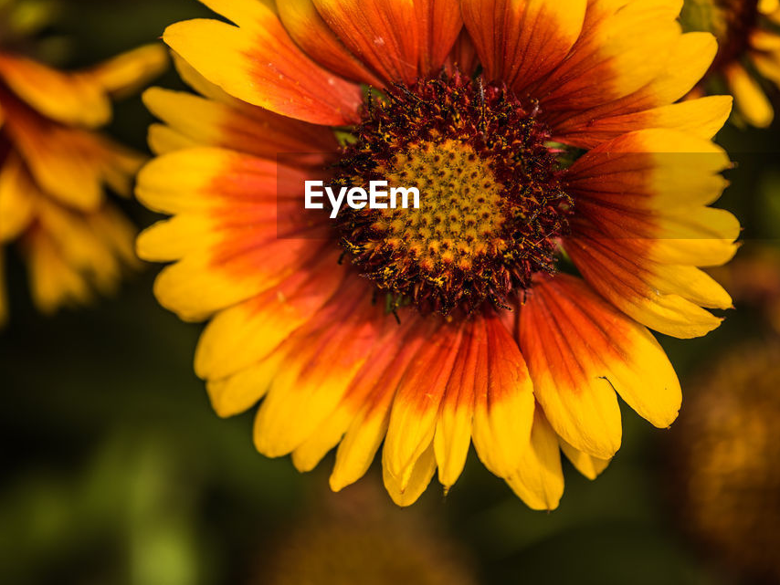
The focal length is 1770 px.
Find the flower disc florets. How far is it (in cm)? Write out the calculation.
Pixel: (458, 193)
Edges: (427, 81), (477, 306)
Apparent size = sqrt((477 - 427)^2 + (306 - 81)^2) = 230 px
True size: about 2.6 cm
Distance = focal length * true size / apparent size = 1770 * 2.6 / 230 = 20.0 cm
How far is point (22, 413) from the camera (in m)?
0.288
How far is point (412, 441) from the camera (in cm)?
19.1
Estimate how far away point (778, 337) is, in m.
0.266
